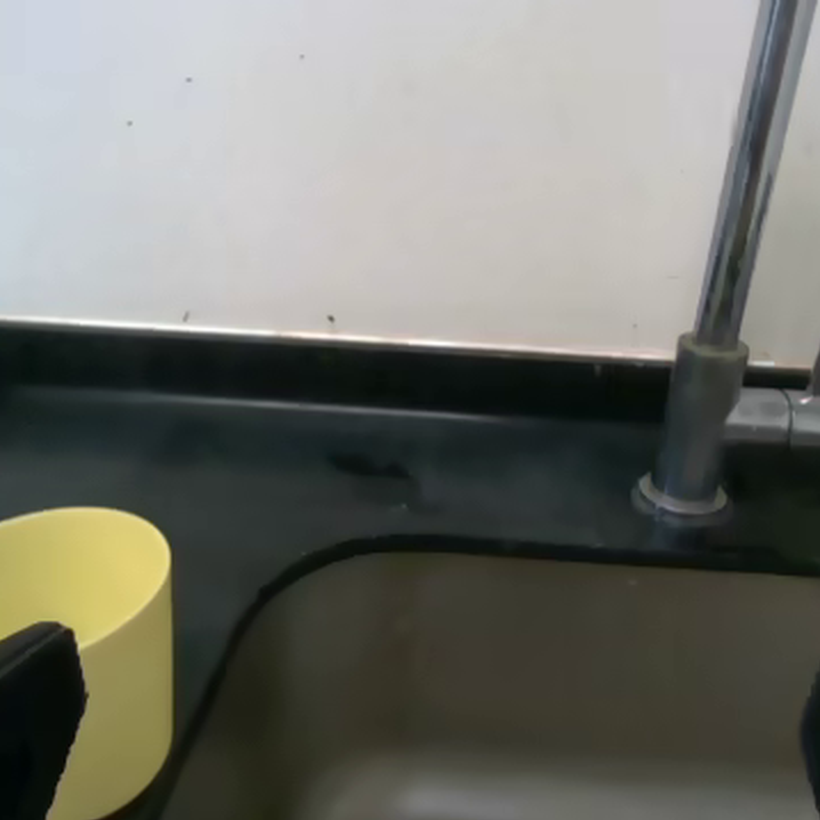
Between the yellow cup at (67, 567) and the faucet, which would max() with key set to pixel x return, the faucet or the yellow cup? The faucet.
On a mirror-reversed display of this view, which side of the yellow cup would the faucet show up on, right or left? Left.
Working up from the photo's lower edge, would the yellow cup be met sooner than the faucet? Yes.
